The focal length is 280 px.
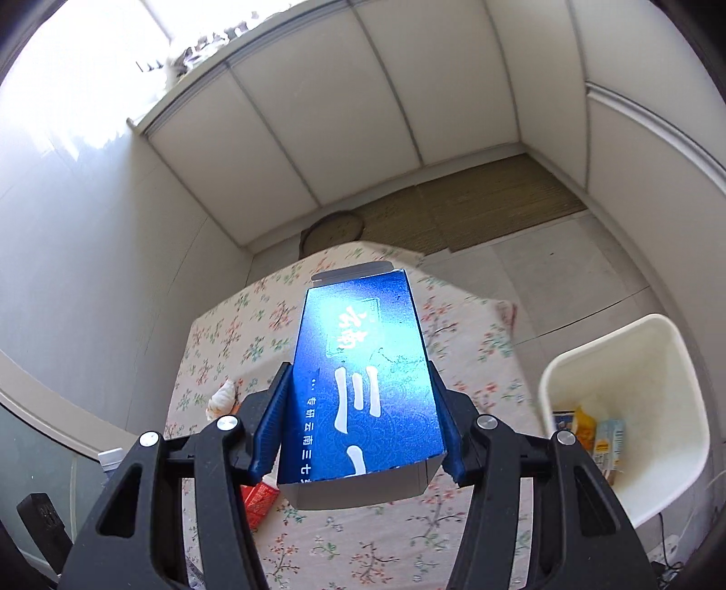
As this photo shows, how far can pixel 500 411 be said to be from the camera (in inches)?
9.47

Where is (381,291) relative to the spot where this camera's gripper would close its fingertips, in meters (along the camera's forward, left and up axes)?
(0.007, -0.010, 0.041)

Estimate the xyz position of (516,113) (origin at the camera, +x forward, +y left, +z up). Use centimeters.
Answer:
(69.0, -54.3, 64.6)

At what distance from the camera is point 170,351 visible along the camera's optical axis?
0.639 meters

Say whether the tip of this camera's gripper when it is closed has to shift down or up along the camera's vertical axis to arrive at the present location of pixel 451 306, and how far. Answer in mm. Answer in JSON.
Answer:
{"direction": "up", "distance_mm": 29}

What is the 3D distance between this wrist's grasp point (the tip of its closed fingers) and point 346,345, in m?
0.024

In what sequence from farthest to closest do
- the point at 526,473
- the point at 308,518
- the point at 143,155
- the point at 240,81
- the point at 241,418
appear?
1. the point at 143,155
2. the point at 240,81
3. the point at 308,518
4. the point at 241,418
5. the point at 526,473

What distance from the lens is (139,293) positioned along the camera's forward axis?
0.585 meters

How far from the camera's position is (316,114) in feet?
2.330

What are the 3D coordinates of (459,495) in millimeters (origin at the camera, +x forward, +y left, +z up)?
(208, -97, -187)

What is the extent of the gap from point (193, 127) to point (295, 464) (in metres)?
1.001

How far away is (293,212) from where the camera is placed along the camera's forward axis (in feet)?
3.254

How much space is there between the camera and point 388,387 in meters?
0.097

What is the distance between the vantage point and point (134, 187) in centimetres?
60.4

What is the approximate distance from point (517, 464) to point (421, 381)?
0.048 metres

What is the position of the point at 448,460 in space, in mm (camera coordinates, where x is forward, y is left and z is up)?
(71, -27, -48)

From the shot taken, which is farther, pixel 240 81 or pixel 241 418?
pixel 240 81

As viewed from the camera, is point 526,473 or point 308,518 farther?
point 308,518

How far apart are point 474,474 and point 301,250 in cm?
101.8

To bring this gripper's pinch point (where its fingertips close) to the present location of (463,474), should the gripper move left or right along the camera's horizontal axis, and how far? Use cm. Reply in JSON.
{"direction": "right", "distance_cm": 2.6}

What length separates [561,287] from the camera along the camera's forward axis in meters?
0.530

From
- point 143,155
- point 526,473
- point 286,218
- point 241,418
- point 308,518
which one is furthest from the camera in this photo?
point 286,218

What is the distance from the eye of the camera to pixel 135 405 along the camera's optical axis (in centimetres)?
47.6

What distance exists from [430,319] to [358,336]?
242 mm

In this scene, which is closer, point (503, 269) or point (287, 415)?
point (287, 415)

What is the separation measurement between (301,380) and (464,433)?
6.4 centimetres

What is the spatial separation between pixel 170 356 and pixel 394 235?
2.494ft
